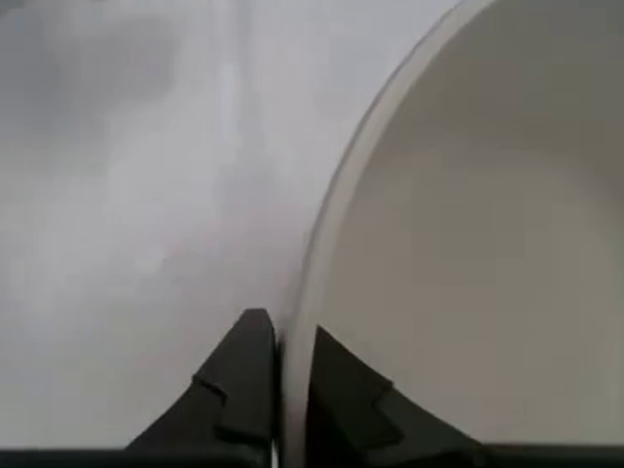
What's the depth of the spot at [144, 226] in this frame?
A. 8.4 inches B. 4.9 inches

A. 8.4 inches

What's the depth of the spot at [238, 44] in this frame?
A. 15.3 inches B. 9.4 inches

B. 9.4 inches

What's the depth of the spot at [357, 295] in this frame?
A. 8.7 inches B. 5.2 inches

B. 5.2 inches

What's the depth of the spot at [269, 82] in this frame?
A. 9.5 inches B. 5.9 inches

A. 9.5 inches

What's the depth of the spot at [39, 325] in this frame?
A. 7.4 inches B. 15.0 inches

A. 7.4 inches

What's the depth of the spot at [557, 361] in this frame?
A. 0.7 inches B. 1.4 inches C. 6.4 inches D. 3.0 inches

C. 6.4 inches

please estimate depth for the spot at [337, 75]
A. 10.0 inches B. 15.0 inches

A. 10.0 inches

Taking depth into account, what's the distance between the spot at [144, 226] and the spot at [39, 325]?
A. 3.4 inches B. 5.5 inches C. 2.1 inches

C. 2.1 inches

